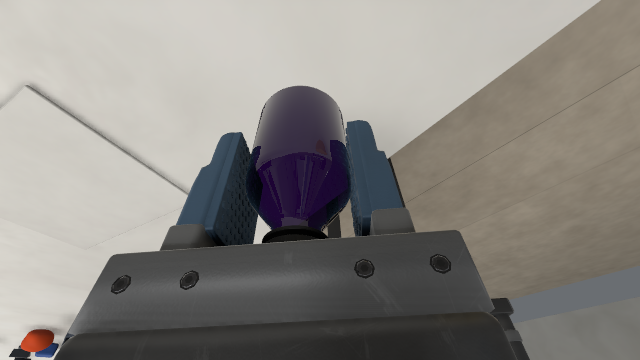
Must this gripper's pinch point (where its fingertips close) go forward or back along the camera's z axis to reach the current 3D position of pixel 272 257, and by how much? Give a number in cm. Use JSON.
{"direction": "back", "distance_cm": 6.5}

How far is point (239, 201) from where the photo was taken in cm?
10.8

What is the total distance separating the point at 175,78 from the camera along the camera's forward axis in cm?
23.8

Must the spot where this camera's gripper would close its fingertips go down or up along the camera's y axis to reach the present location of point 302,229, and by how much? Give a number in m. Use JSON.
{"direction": "down", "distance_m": 0.029}

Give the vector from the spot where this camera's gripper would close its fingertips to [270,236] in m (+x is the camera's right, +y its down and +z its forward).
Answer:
(-0.007, 0.032, -0.040)

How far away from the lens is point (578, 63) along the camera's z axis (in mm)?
1031

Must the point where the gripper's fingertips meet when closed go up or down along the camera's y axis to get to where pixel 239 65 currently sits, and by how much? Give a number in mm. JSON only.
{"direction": "up", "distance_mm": 91}

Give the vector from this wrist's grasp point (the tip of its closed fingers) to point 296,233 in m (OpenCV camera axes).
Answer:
(0.002, 0.030, -0.041)

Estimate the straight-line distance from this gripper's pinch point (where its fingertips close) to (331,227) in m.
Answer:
0.392

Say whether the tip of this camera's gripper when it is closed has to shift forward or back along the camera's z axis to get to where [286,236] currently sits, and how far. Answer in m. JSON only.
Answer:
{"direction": "back", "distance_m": 0.045}

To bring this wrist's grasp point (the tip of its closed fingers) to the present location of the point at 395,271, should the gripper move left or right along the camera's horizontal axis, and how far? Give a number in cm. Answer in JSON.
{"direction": "right", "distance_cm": 2.8}

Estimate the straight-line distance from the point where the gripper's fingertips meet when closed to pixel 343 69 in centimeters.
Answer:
14.2

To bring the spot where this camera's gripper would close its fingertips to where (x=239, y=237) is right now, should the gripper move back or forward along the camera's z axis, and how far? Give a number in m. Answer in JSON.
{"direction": "back", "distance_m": 0.026}

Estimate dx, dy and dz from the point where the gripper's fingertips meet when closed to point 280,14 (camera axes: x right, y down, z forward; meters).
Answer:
(-0.021, -0.119, 0.072)

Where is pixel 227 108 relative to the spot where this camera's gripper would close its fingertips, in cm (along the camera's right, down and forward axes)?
(-8.4, -6.1, 13.2)

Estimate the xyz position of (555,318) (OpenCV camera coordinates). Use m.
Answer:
(3.442, 2.024, 3.763)

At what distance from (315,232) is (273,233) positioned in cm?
1.5

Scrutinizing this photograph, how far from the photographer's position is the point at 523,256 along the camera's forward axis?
91.31 inches
